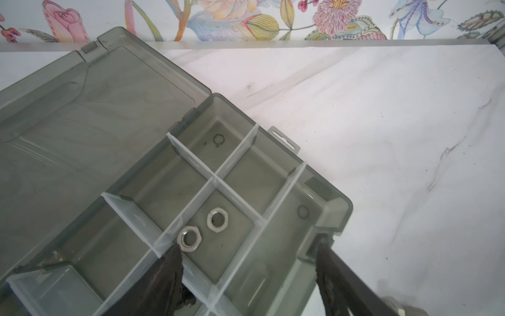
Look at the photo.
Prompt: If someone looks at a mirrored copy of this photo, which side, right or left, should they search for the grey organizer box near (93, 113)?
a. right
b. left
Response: a. right

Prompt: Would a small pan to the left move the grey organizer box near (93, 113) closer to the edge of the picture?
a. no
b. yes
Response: a. no

